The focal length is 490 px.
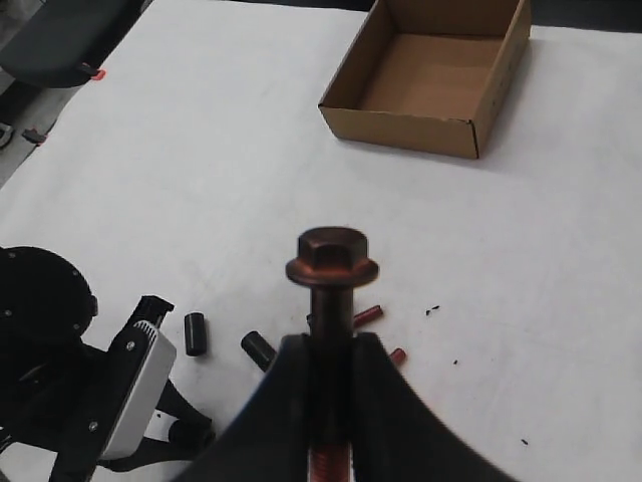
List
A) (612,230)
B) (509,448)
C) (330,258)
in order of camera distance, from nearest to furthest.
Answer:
(330,258), (509,448), (612,230)

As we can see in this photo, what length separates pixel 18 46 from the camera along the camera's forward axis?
1.517m

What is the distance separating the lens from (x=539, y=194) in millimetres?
400

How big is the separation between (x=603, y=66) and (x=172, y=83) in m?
0.502

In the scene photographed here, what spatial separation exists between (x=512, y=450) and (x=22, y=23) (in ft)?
7.798

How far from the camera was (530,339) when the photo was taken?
0.348 meters

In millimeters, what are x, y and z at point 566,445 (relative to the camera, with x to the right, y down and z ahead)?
(150, 143, 310)

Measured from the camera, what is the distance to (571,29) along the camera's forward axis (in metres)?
0.470

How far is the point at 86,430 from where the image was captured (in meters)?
0.276

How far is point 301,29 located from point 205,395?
44.0cm

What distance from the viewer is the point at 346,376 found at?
0.333ft

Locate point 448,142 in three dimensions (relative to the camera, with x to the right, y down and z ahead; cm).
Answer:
(10.6, -6.6, 42.6)

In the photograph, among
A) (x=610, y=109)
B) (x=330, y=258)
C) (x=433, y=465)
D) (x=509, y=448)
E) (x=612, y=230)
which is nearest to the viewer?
(x=433, y=465)

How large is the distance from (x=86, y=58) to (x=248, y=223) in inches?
44.37

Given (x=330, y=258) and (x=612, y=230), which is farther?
(x=612, y=230)

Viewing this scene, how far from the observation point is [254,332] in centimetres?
41.3

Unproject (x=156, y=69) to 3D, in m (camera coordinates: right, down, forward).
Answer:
(-0.236, -0.205, 0.682)

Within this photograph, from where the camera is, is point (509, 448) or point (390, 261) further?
point (390, 261)

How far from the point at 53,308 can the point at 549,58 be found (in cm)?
45.2

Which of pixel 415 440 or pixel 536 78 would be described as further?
pixel 536 78

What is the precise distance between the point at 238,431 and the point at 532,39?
502 millimetres

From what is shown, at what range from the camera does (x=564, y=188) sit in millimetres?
395

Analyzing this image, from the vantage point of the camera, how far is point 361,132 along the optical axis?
0.475 m
